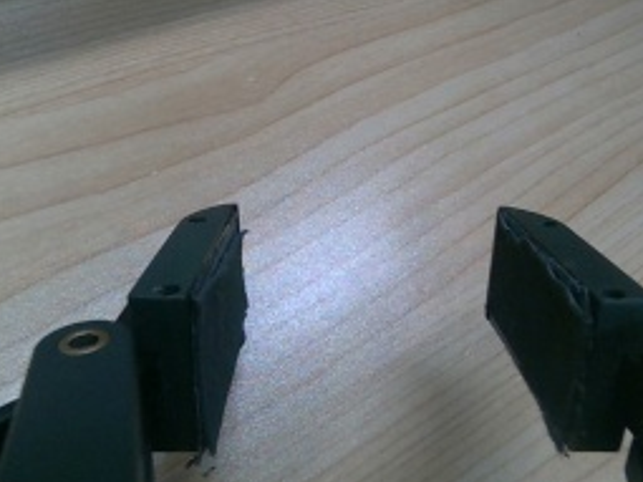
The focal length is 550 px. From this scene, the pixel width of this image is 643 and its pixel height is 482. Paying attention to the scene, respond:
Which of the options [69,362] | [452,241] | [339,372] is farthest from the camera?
[452,241]

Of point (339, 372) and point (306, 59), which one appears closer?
point (339, 372)

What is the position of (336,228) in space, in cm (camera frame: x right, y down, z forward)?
(0.4, -0.3, 13.0)

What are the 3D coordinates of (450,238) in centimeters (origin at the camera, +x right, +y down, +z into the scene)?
(3.2, -0.1, 13.6)

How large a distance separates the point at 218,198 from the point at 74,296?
37 mm

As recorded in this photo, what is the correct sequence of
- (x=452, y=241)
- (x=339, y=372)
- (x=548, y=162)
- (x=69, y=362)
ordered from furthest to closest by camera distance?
1. (x=548, y=162)
2. (x=452, y=241)
3. (x=339, y=372)
4. (x=69, y=362)

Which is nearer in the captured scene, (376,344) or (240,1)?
(376,344)

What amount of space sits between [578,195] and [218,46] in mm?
108

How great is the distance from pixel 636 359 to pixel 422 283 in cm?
5.9

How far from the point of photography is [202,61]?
14.6 cm

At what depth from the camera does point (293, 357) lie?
113 mm

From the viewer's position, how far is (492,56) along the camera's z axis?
175 millimetres

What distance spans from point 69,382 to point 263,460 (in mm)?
50

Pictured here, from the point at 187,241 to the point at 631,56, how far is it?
0.180 metres

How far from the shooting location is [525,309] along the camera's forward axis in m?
0.090

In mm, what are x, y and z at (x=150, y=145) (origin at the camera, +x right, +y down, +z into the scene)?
(-40, -22, 130)

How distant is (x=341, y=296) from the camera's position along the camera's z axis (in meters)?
0.122

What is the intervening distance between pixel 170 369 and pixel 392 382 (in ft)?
0.182

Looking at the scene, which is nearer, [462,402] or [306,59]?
[462,402]

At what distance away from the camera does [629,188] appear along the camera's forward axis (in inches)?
6.26

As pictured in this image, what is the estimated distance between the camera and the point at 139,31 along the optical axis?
14.7 cm

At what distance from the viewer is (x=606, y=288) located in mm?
73

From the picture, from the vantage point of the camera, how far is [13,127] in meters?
0.124
